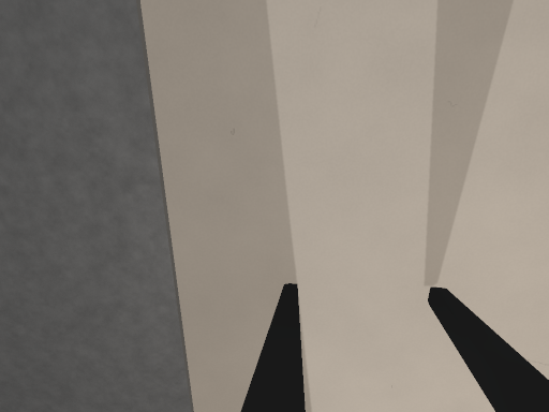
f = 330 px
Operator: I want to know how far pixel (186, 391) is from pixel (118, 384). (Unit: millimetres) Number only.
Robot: 274
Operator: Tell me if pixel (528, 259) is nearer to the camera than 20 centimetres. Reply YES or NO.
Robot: YES
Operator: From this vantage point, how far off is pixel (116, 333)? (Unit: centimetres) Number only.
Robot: 126.0
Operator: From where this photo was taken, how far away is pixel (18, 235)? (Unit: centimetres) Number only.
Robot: 111.9
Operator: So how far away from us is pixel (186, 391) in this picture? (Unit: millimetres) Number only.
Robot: 1362
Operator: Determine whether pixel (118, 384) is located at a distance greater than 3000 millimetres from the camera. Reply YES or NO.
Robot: NO
